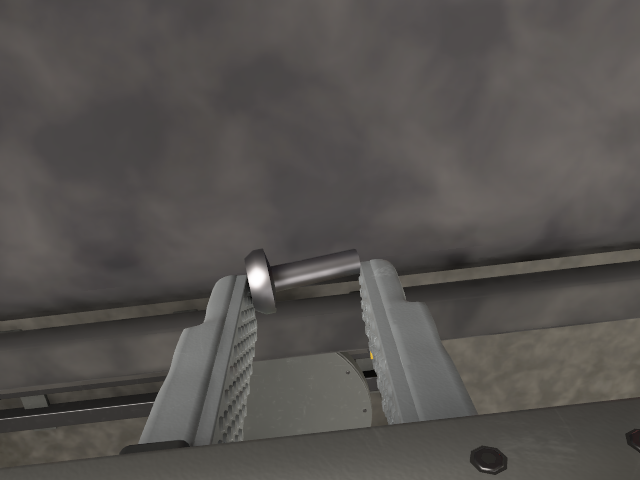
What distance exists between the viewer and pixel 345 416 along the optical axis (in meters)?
1.026

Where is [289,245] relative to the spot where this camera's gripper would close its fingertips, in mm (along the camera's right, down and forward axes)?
(-10, -15, 69)

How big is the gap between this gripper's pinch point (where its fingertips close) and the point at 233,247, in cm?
7.8

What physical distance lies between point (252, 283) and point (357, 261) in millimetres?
33

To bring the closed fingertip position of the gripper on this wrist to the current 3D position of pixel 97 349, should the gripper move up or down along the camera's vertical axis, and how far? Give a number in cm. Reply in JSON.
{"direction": "down", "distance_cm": 3.5}

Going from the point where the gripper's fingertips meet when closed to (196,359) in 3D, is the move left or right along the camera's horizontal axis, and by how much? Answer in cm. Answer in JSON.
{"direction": "left", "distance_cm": 2.4}

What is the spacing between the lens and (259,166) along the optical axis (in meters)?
0.213

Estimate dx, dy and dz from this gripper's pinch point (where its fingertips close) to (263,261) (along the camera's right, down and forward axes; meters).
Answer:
(-0.012, -0.011, -0.016)

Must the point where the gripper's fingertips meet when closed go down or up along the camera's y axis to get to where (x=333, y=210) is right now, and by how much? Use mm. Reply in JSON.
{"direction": "up", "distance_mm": 31}

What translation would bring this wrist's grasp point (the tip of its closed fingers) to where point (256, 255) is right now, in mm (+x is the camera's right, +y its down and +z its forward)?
(-14, -13, -14)

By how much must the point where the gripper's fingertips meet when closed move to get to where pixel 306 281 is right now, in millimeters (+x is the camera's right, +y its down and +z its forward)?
(0, -5, -9)

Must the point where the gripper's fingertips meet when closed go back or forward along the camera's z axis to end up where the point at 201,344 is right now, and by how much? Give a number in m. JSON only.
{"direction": "back", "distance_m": 0.041}

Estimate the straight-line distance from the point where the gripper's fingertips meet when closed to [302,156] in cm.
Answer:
7.2

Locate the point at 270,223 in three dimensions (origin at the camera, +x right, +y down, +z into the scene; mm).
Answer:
(-22, -7, 224)

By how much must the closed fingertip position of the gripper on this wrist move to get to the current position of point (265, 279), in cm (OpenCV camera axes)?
(-1.1, -0.6, -1.8)

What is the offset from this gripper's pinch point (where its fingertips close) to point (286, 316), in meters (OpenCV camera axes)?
(-0.012, 0.019, 0.082)

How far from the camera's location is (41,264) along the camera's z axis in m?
0.229

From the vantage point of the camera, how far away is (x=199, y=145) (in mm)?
209
